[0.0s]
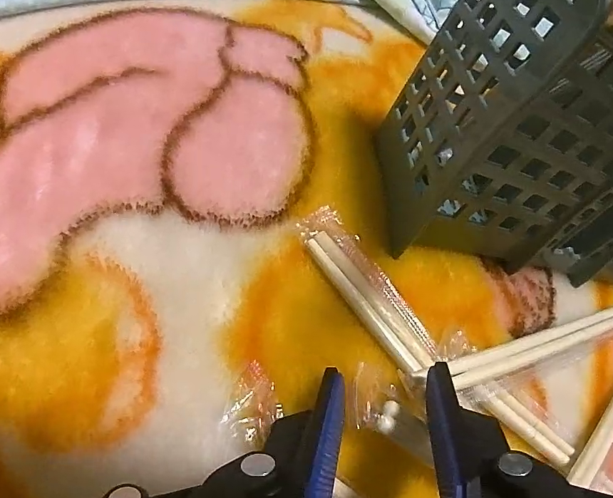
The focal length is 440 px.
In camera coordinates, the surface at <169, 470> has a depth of 10 cm.
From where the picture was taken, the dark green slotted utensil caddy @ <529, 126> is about 11 cm away.
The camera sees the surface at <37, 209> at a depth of 12 cm.
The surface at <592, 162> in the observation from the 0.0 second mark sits 12 cm from the camera.
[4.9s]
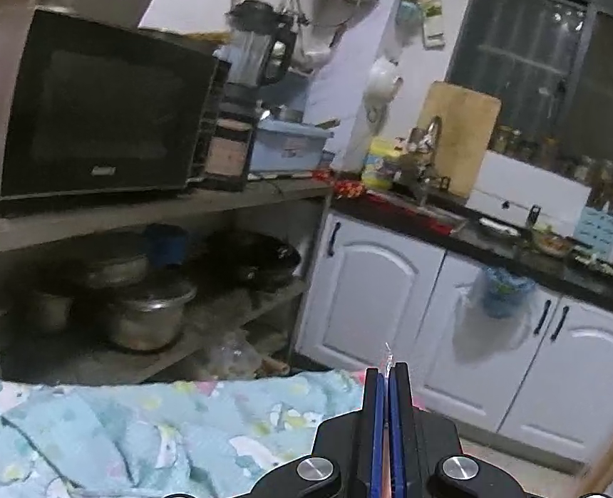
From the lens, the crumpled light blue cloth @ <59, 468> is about 38 cm away.
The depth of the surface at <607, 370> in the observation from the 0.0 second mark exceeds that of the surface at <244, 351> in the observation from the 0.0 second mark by 5 cm.
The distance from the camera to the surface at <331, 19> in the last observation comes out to 160 cm.
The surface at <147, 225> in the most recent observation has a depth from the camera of 114 cm.
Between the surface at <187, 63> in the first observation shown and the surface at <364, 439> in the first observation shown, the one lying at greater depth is the surface at <187, 63> in the first observation shown.
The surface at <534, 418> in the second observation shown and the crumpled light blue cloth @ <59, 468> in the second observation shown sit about 149 cm from each other.
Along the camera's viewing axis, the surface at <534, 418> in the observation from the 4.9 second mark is 133 cm out.
